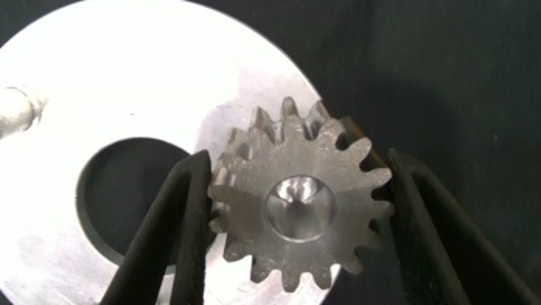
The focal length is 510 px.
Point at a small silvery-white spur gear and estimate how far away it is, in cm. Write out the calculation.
Location: (296, 204)
Edges: (228, 146), (358, 246)
Apparent span = √((358 − 228)² + (246 − 146)²) = 164 px
True span ≈ 3.6 cm
Distance from the camera = focal length × true span ÷ apparent span = 510 × 3.6 ÷ 164 = 11.2 cm
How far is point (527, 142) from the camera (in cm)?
15.9
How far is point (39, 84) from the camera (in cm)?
15.7
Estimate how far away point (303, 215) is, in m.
0.115
